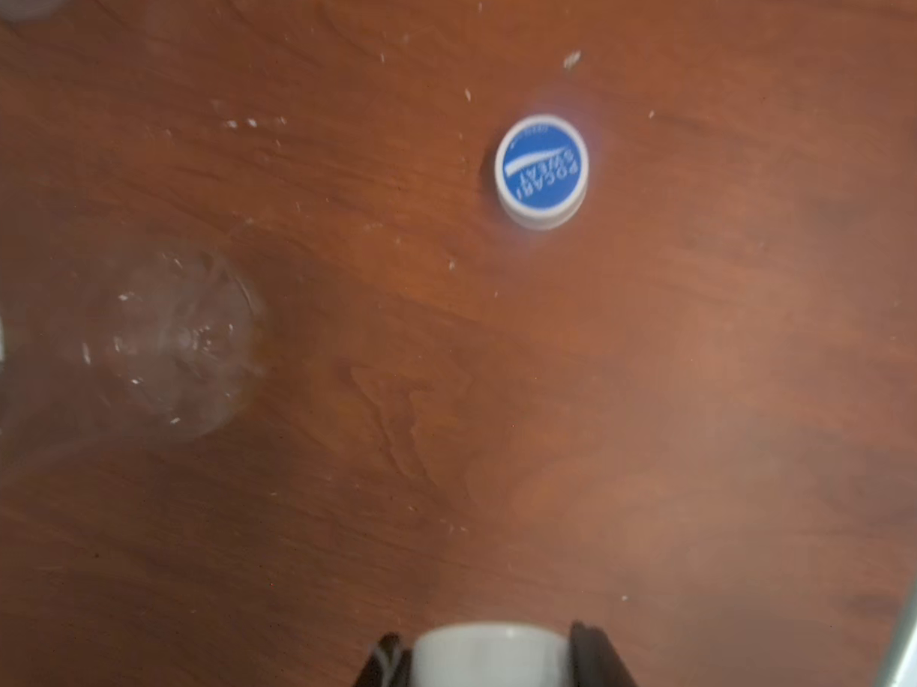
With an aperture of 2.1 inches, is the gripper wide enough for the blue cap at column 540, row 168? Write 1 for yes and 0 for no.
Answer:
1
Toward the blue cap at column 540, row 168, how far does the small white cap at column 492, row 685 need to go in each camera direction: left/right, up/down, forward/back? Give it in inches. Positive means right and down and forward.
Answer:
[0.6, -4.2, 3.4]
